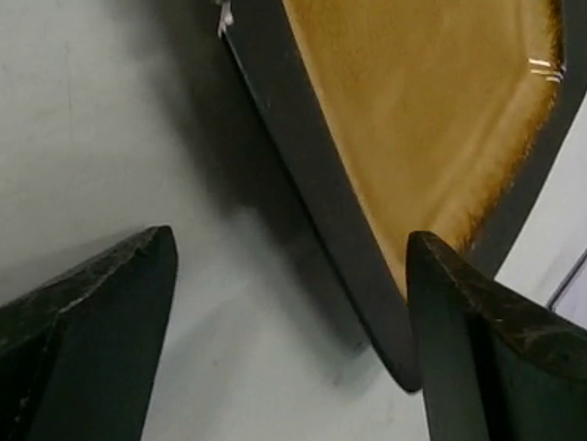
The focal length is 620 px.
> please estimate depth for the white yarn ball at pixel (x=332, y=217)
Not in frame.
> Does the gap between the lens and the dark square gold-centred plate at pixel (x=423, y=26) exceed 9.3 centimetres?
Yep.
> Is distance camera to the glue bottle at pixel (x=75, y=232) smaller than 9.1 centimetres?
No glue bottle in view.
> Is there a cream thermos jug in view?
Nope.
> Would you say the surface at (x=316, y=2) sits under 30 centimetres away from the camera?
Yep.
